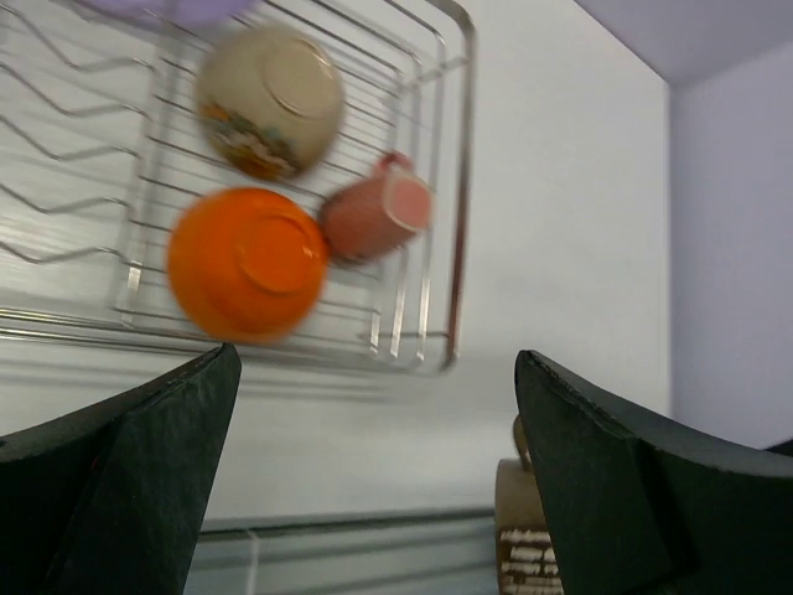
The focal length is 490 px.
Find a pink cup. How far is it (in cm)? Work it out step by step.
Pixel: (369, 217)
Edge pixels: (354, 183), (399, 246)
Apparent span = sqrt((399 - 354)^2 + (246 - 183)^2) = 77 px
True span ≈ 5.7 cm
Distance = focal length * true span / apparent span = 490 * 5.7 / 77 = 36.3 cm
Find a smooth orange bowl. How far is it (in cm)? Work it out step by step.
Pixel: (245, 251)
Edge pixels: (169, 257), (324, 271)
Apparent span = sqrt((324 - 169)^2 + (271 - 257)^2) = 156 px
True span ≈ 10.3 cm
Distance = focal length * true span / apparent span = 490 * 10.3 / 156 = 32.4 cm
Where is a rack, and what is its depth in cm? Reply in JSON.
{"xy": [105, 158], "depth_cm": 33.8}
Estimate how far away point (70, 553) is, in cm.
7.4
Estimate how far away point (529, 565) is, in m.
0.183
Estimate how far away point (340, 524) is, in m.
0.413
